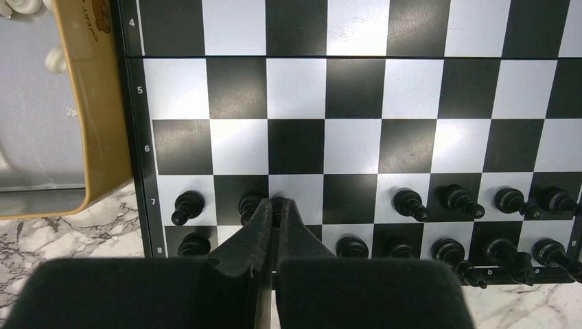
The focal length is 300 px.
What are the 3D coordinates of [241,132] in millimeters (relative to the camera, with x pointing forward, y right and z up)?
(164, -29, 20)

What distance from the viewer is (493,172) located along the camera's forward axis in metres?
0.175

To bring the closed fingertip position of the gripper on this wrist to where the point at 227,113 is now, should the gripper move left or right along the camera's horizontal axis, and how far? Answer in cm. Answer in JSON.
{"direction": "left", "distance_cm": 2.9}

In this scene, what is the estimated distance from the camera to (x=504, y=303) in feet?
0.719

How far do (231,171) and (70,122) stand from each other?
10.1 centimetres

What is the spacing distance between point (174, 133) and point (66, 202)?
0.066m

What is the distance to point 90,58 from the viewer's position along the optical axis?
0.135m

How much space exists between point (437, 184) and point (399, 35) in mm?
87

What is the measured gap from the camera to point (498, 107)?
16.5cm

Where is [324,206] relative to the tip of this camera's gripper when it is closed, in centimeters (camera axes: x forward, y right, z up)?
(2.8, 2.6, -0.4)

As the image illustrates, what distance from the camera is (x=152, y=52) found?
0.153m

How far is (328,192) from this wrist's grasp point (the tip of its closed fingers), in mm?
38

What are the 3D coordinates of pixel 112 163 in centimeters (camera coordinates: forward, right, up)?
(15.2, -9.3, 0.2)

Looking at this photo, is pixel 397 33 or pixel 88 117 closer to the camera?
pixel 88 117

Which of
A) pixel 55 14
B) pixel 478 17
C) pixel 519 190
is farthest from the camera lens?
pixel 519 190

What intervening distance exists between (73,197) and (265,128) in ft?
0.370

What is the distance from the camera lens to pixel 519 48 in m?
0.158

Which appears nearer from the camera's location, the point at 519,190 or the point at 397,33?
the point at 397,33

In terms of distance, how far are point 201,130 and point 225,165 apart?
2.3cm

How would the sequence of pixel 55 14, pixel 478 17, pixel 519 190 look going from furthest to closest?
pixel 519 190 → pixel 478 17 → pixel 55 14

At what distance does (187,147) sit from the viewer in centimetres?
16.6

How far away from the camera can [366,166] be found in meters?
0.171

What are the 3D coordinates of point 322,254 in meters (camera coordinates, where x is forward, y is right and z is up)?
(0.080, 0.008, -0.023)

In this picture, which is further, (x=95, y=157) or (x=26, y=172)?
(x=26, y=172)

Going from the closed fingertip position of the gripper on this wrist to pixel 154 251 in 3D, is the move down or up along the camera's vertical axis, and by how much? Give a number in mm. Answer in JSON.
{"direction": "down", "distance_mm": 32}

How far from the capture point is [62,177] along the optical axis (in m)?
0.182

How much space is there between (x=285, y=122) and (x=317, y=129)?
0.059 feet
